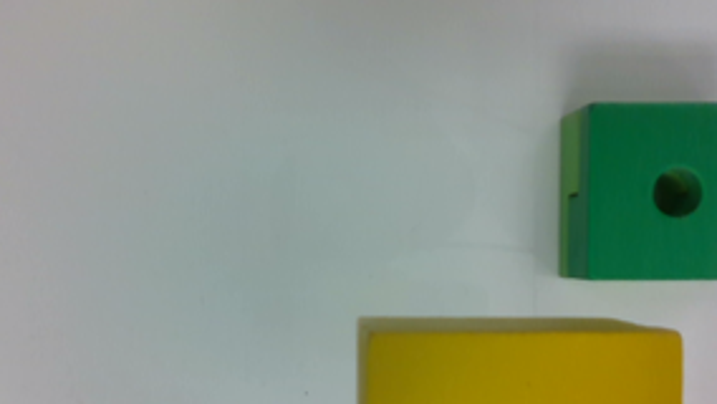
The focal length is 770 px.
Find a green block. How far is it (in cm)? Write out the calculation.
Position in the image: (639, 160)
Edges: (638, 104), (638, 279)
Size in pixels = 279 - 104 = 175 px
Real size ≈ 5.4 cm
Distance = focal length * real size / size in pixels = 770 * 5.4 / 175 = 23.8 cm
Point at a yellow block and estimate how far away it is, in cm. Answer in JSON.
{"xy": [453, 387], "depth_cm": 11.5}
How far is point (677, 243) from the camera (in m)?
0.241
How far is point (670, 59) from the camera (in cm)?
26.9
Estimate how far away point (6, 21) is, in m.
0.265
